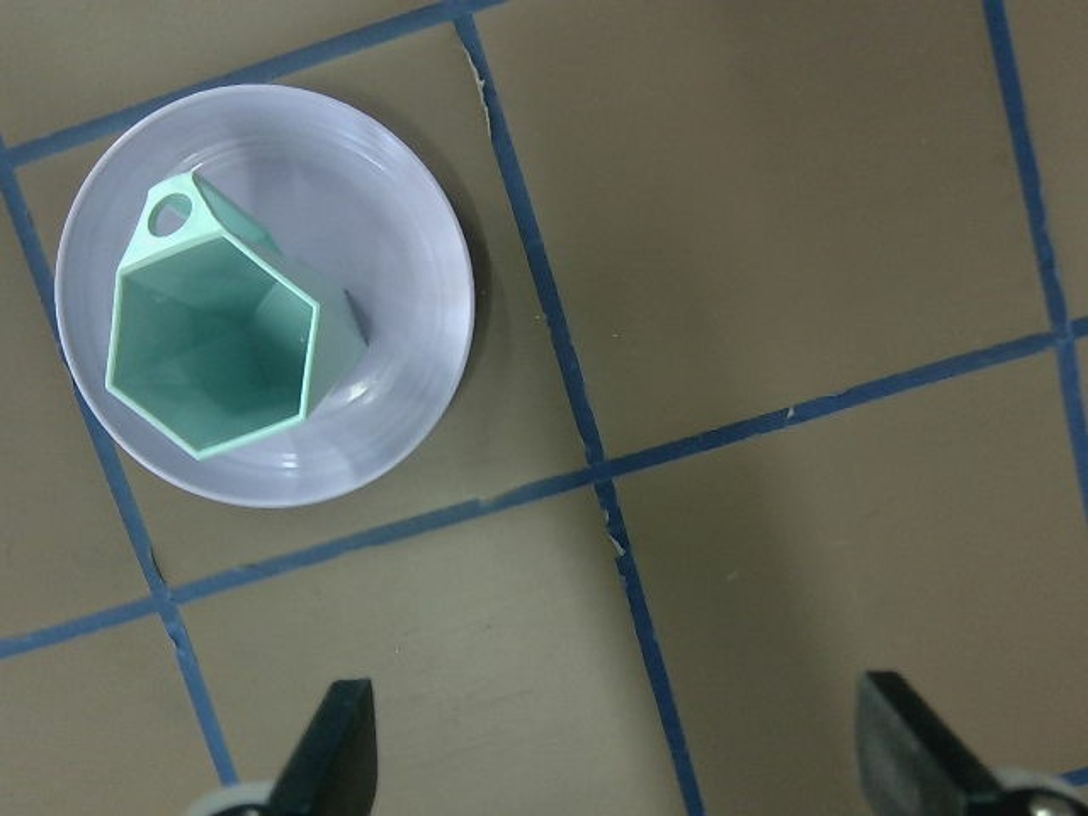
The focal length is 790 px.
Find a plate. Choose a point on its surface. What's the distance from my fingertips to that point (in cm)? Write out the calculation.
Where the fingertips would meet: at (609, 693), depth ~ 16.0 cm
Plate: at (400, 255), depth ~ 39.4 cm
Ahead = object depth - fingertip depth = 39.4 - 16.0 = 23.4 cm
Right of the fingertips ~ -8.6 cm
Down from the fingertips ~ -13.5 cm
Straight-line distance = sqrt(ahead**2 + right**2 + down**2) = sqrt(23.4**2 + (-8.6)**2 + (-13.5)**2) = 28.4 cm
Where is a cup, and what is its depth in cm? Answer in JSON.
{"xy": [213, 340], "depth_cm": 36.9}
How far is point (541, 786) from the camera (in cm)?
43.3
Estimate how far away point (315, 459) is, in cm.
40.1
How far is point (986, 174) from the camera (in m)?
0.39
